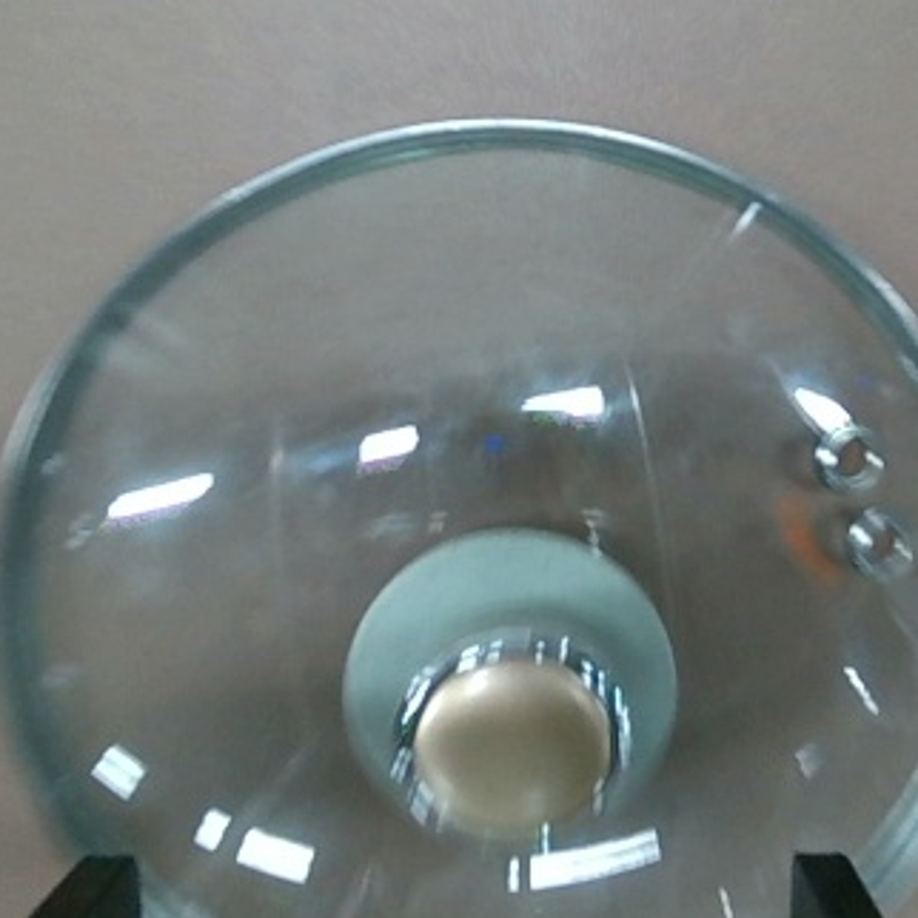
From the image, the width of the tan knob located at [514, 736] is estimated at 3.6 cm.
